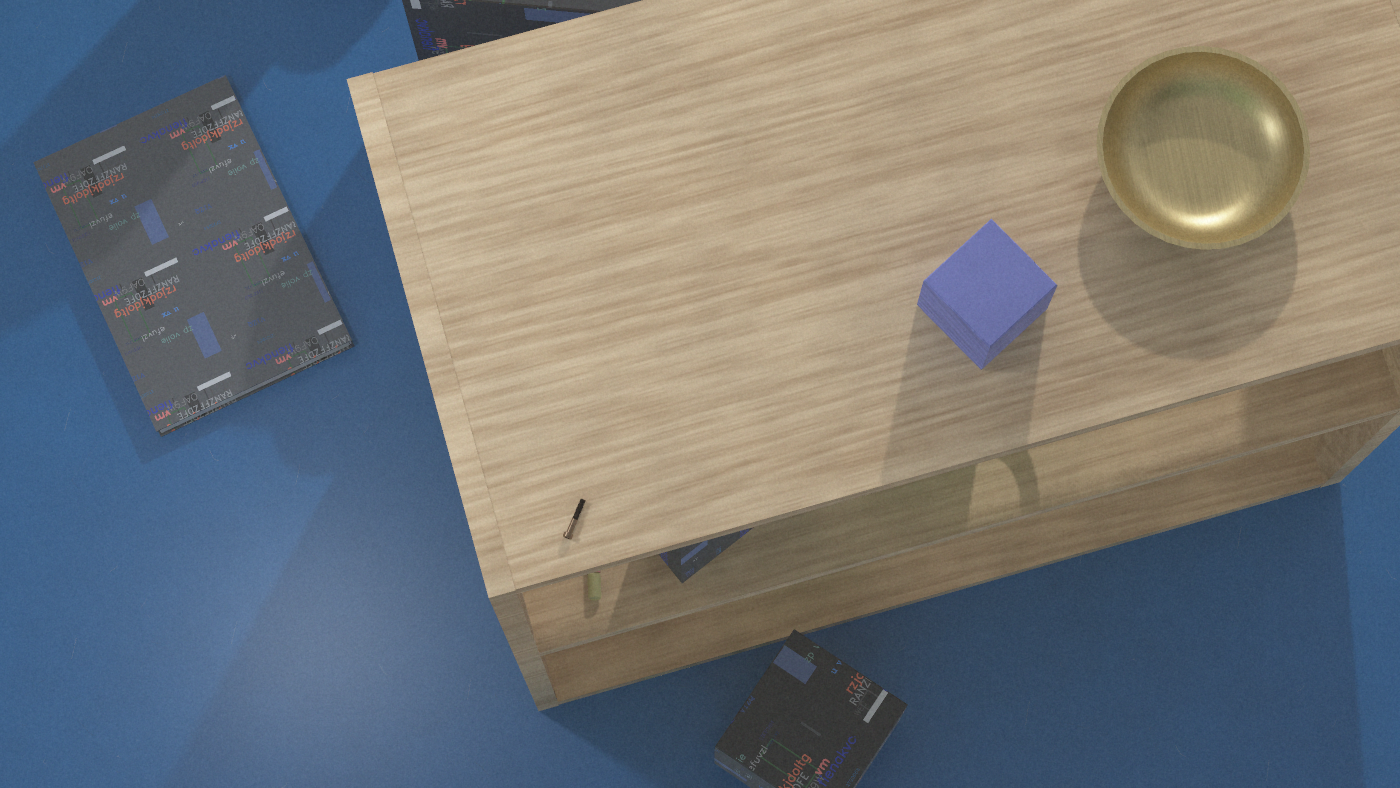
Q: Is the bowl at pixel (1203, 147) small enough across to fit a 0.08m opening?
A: No
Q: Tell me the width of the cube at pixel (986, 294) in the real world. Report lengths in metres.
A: Roughly 0.06m
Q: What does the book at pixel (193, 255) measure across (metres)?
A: Roughly 0.14m
